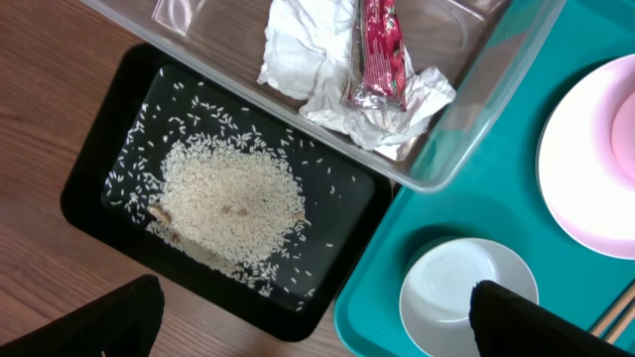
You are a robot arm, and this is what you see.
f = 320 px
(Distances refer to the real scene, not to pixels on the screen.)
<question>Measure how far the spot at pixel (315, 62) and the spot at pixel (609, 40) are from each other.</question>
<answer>It comes to 27.6 cm.</answer>
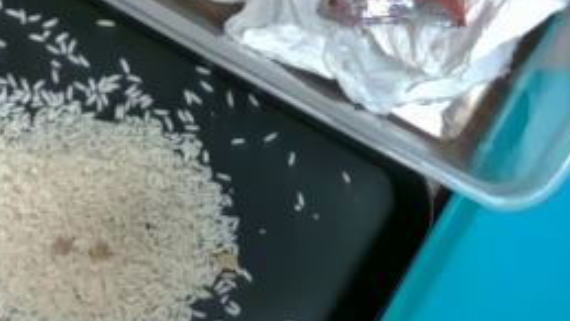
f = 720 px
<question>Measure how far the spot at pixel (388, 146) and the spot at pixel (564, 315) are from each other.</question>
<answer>It comes to 13.7 cm.</answer>
